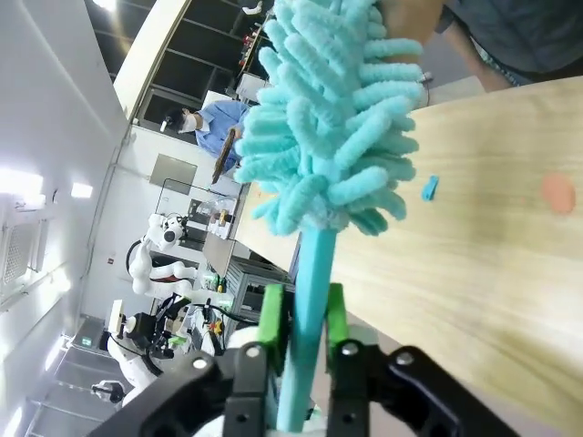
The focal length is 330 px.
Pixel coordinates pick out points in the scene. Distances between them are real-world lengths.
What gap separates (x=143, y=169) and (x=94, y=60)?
296.2 centimetres

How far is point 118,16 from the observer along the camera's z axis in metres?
3.806

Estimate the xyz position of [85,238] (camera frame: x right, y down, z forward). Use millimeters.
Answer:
(-3598, 240, 4979)

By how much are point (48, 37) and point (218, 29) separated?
144.33 inches

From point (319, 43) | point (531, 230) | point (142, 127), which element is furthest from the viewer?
point (142, 127)

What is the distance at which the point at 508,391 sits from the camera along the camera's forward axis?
13.5 centimetres

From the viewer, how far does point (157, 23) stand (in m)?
4.344

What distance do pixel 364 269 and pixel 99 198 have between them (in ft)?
20.788

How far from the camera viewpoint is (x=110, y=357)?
4.918 metres

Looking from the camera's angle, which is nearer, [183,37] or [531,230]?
[531,230]

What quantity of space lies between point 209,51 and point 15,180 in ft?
13.708

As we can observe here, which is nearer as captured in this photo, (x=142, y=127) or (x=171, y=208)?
(x=142, y=127)

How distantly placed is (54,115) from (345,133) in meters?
3.539

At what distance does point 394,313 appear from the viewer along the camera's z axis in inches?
9.44

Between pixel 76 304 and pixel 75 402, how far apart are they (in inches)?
90.03

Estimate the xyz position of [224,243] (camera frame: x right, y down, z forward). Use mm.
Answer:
(-498, 143, 2418)

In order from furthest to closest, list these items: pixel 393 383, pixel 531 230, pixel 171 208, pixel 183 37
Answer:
pixel 171 208 > pixel 183 37 > pixel 531 230 > pixel 393 383

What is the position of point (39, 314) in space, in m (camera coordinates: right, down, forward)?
(-3.029, 1.086, 3.040)

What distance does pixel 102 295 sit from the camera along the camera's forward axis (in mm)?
5741

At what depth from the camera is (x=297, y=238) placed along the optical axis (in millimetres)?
439

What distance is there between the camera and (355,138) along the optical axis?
10.6cm

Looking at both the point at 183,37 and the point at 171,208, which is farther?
the point at 171,208

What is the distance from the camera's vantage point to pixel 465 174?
20.7cm
